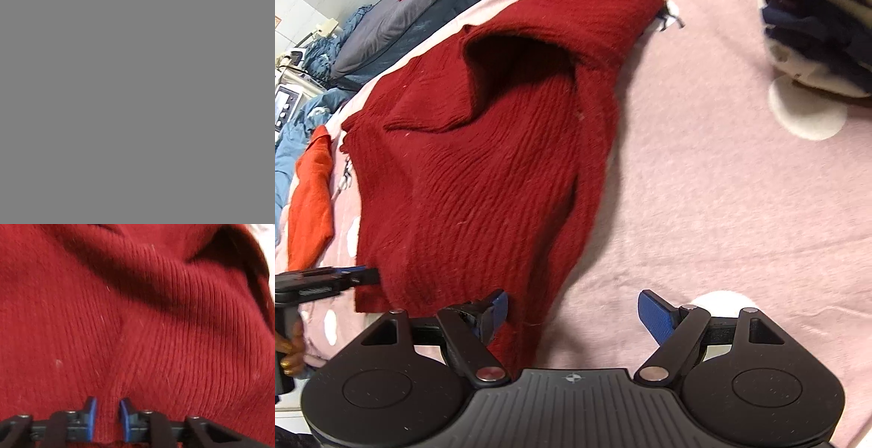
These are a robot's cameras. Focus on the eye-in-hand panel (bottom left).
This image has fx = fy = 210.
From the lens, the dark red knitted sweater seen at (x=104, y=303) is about 8.8 in away.
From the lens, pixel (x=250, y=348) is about 8.0 in away.
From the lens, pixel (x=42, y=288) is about 8.2 in away.
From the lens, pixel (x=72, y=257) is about 8.8 in away.
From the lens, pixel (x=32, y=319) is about 7.6 in away.
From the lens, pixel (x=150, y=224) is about 12.1 in away.
